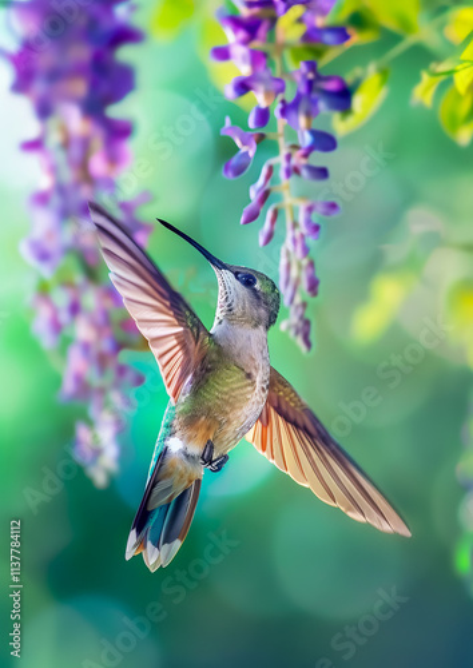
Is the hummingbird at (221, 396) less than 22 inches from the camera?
yes
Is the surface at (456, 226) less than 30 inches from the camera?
yes
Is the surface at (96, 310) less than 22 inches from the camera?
yes
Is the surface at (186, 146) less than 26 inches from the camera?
yes
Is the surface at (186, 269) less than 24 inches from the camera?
yes
